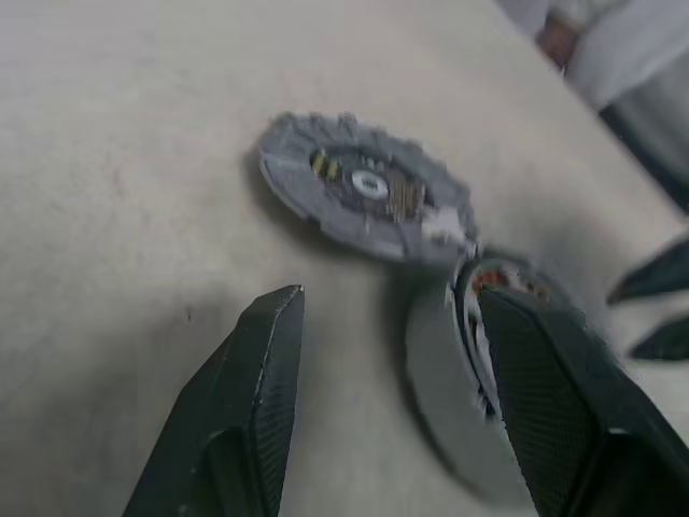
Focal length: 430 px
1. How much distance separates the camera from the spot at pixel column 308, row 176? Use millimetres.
The spot at pixel column 308, row 176 sits about 131 millimetres away.
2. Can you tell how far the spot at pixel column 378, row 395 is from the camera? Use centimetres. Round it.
Looks like 11 centimetres.
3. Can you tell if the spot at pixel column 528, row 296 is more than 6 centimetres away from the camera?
Yes.
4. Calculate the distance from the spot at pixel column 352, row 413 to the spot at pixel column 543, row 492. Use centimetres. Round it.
Looks like 4 centimetres.
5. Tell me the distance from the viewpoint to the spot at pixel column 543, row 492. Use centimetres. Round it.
7 centimetres from the camera.
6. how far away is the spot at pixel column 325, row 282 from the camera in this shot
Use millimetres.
It's 123 millimetres away.
